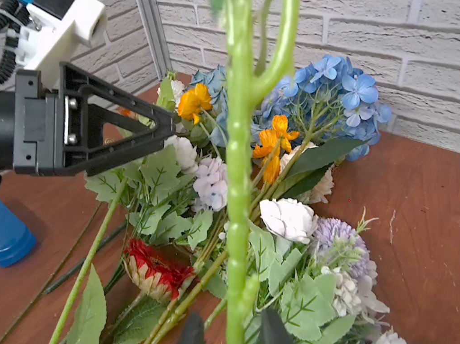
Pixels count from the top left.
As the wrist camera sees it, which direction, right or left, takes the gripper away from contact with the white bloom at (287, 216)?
left

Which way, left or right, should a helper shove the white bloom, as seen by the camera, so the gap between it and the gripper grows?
right

